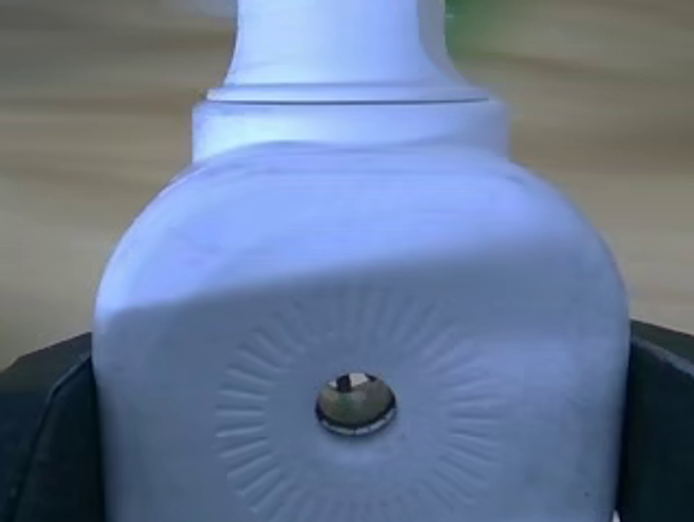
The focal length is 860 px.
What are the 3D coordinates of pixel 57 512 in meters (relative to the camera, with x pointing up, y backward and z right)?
(-0.022, -0.074, -0.026)

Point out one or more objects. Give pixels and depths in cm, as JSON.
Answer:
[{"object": "heater", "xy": [361, 431], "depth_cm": 9.1}]

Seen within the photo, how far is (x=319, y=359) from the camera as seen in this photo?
0.287 ft

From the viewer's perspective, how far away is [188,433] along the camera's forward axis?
0.087m

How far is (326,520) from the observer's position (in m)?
0.091

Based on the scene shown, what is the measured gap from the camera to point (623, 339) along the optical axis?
8.9 cm

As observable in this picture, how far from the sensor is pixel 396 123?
8.6cm

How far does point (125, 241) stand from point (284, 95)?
0.022 m

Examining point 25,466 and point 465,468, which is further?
point 465,468

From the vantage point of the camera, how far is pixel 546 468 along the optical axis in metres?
0.090

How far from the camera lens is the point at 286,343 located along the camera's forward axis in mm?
87

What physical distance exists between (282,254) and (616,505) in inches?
1.84

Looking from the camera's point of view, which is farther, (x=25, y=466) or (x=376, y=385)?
(x=376, y=385)

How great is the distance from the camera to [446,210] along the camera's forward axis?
83 millimetres

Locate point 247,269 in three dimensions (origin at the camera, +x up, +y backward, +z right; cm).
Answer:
(-0.1, -8.4, -1.0)
